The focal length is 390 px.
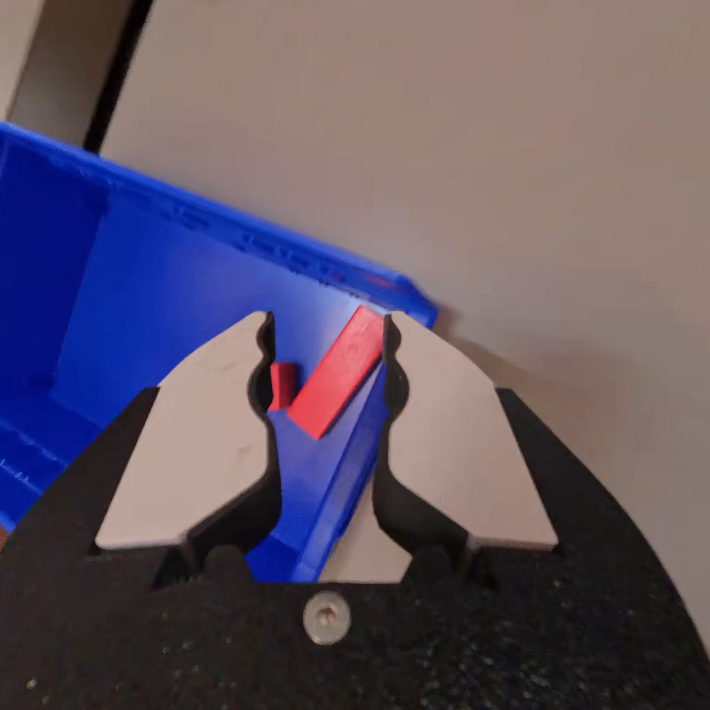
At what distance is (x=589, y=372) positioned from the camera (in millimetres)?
236

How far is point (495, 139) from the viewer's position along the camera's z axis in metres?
0.242

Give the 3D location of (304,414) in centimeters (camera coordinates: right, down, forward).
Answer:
(-3.5, 3.9, 25.7)

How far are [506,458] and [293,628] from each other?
1.90 inches

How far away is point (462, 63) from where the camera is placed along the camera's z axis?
0.244 m

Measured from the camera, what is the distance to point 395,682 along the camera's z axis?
0.045m

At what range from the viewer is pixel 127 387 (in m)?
0.309

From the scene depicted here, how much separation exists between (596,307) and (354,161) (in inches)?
6.88

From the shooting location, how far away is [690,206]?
22.2 cm

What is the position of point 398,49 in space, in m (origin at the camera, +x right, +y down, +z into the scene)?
(0.027, -0.198, 0.252)

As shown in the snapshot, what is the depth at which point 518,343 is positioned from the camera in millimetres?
244

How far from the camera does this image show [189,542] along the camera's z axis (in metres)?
0.061

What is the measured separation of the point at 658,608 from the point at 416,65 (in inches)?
11.51

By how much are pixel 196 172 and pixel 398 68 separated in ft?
0.526

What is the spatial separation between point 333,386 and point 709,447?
20.7cm

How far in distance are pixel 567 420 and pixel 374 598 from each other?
0.735ft

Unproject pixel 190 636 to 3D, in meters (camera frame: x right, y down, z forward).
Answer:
(-0.020, 0.034, 0.047)

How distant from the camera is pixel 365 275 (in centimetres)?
17.4
